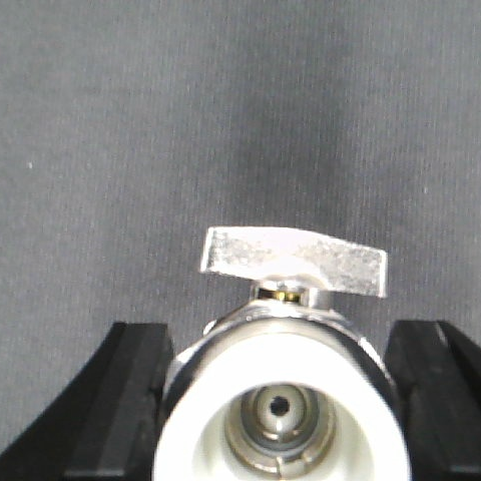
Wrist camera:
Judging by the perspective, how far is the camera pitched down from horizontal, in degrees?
roughly 82 deg
